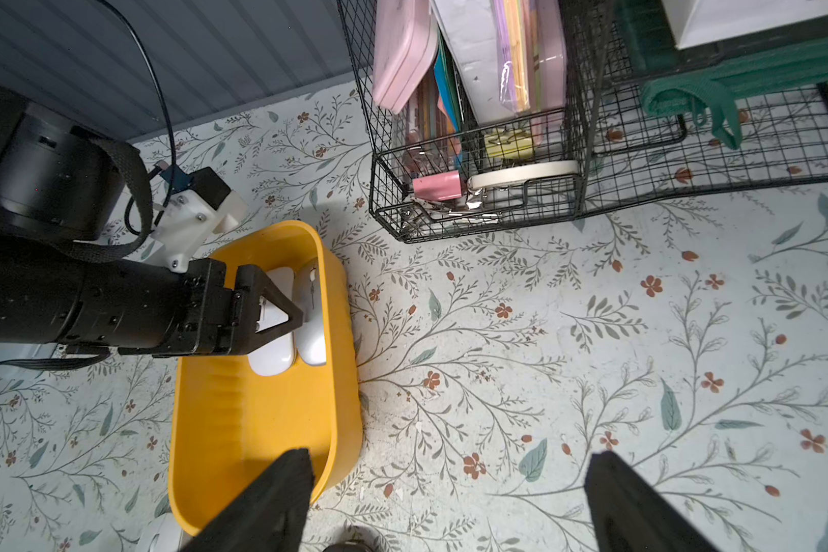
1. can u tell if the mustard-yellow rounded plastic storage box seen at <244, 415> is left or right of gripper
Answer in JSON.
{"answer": "left"}
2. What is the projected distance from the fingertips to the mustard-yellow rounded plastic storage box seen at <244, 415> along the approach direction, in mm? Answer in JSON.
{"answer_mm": 191}
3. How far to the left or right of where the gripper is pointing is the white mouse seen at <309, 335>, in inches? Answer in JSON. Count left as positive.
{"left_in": 5.8}
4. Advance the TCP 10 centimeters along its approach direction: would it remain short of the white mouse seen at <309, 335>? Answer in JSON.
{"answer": true}
